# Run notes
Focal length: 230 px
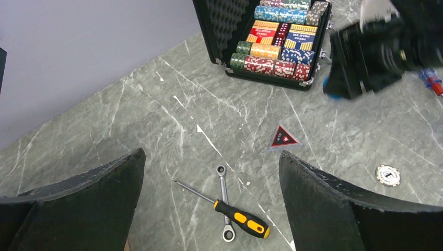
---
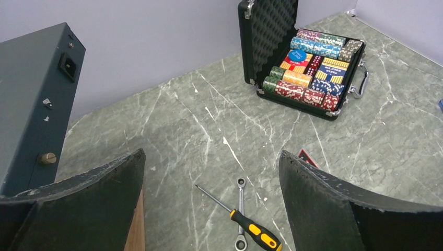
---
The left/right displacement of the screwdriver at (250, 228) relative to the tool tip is 5.8 centimeters right.
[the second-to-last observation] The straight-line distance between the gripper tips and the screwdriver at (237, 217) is 27.0 centimeters.
